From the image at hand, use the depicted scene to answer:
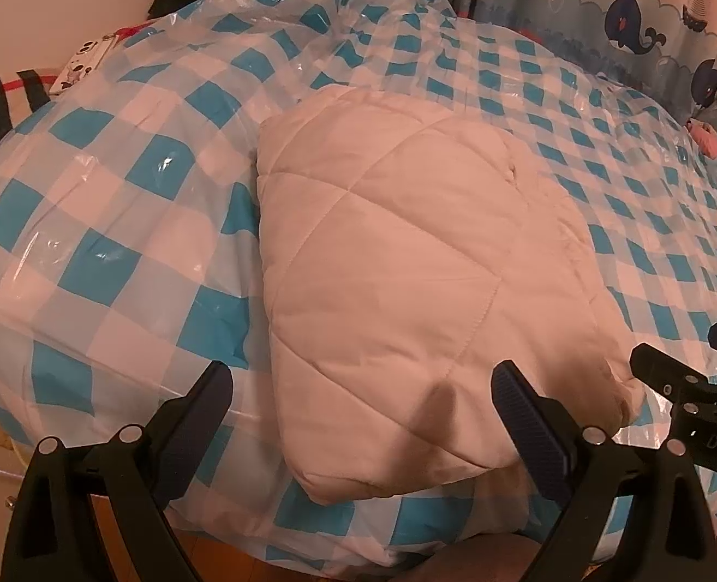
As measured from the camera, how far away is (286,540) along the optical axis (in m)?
0.193

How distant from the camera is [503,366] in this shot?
0.102 m

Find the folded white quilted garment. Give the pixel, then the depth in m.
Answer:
(405,298), 0.151 m

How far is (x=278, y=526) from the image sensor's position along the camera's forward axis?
0.631 ft

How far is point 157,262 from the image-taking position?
224 millimetres

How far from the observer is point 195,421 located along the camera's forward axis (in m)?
0.082

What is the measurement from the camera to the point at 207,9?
14.14 inches

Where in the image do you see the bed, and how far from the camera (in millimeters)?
(89,221), 199 millimeters

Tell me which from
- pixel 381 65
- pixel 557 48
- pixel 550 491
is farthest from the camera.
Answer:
pixel 557 48

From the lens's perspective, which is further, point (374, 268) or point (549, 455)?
point (374, 268)

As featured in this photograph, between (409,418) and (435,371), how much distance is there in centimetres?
2.3

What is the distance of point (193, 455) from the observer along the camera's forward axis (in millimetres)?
78

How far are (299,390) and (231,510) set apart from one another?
0.132 meters

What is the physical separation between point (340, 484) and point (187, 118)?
334 millimetres

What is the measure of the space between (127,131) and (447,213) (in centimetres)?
29.0

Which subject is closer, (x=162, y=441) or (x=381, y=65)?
(x=162, y=441)

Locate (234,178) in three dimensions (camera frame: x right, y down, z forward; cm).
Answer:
(-12.1, -10.8, 29.9)

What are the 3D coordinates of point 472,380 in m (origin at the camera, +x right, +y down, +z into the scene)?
(0.049, 0.039, 0.136)

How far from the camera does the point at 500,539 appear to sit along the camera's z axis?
0.597ft
